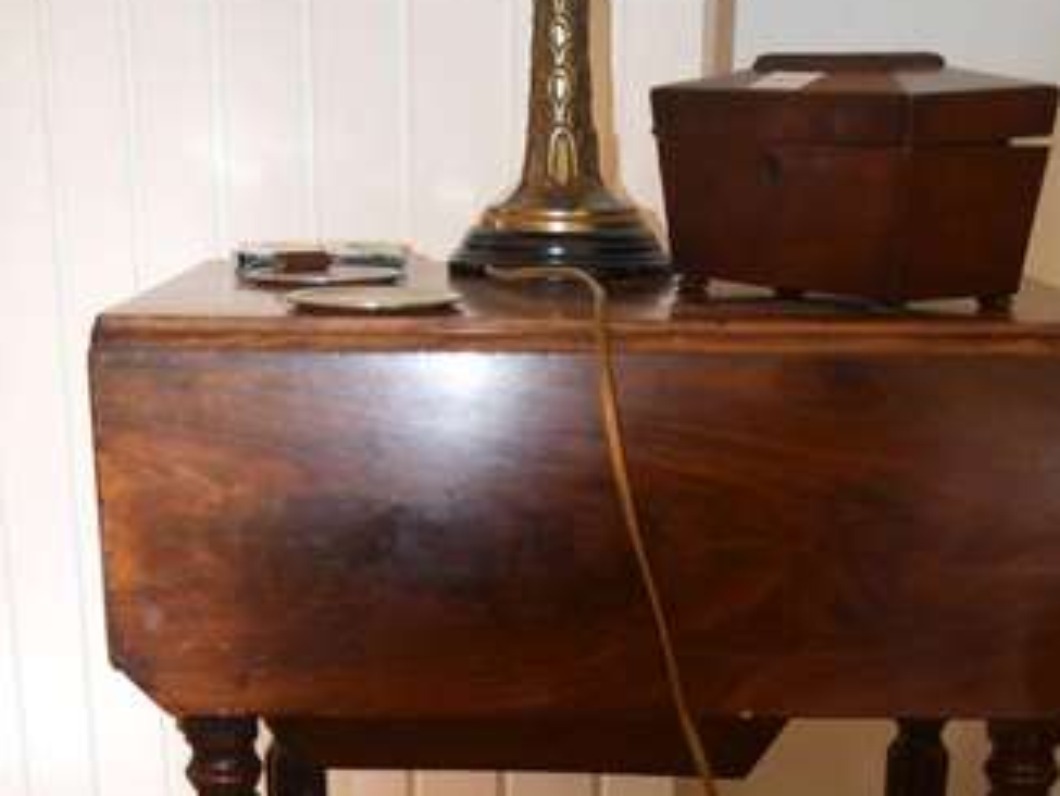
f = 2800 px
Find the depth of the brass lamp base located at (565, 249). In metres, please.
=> 1.90
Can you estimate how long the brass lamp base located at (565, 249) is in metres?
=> 0.14
